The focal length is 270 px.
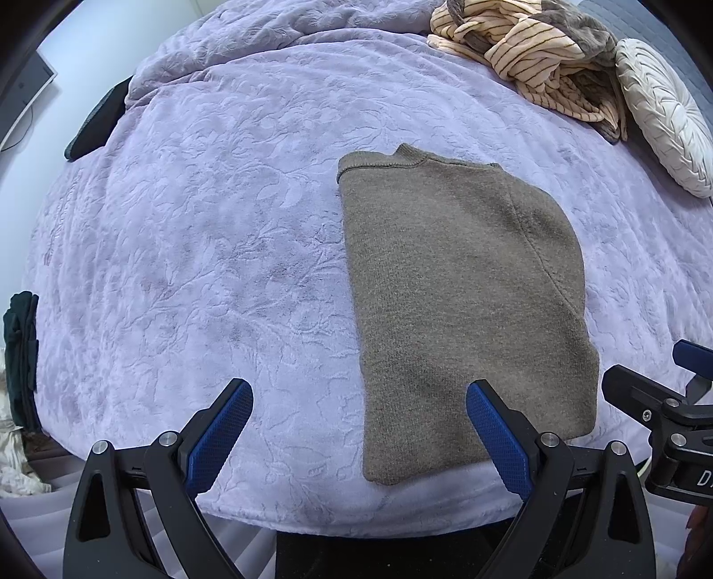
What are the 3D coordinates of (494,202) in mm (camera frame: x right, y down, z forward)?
(126, -94, 222)

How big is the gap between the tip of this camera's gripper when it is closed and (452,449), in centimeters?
9.4

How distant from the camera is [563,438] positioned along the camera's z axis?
0.160m

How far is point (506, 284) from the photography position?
197 millimetres

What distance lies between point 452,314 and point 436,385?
0.051 meters

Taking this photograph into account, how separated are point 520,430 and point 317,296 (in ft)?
0.657

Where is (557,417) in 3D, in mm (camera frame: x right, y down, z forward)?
(161, 92, 166)

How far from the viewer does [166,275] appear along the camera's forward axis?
0.261 metres

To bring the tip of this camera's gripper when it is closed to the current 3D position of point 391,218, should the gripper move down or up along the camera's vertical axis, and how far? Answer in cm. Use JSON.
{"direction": "up", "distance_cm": 10.2}

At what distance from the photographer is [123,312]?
25.2 centimetres

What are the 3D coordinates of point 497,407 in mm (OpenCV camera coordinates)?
(51, 38, 87)

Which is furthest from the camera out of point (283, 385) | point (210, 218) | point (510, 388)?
point (210, 218)

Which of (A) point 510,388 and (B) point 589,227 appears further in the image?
(B) point 589,227

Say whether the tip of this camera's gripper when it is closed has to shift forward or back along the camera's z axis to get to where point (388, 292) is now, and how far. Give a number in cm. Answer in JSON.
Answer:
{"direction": "forward", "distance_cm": 5.4}

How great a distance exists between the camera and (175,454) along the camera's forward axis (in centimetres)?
5.9

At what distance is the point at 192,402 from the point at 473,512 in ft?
0.968

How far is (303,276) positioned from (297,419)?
0.128m

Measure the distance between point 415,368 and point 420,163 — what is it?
0.666 feet

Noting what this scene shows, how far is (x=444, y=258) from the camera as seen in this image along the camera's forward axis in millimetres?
200

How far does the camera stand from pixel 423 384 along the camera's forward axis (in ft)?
0.541

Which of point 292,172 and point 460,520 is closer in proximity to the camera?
point 460,520

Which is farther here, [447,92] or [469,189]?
[447,92]

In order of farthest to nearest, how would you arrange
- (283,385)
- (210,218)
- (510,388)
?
(210,218), (283,385), (510,388)

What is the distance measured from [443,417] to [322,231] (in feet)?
0.642

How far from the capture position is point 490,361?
178 mm

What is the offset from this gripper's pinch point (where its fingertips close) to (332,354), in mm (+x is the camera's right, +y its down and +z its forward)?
(-22, 8, 100)

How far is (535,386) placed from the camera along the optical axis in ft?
0.576
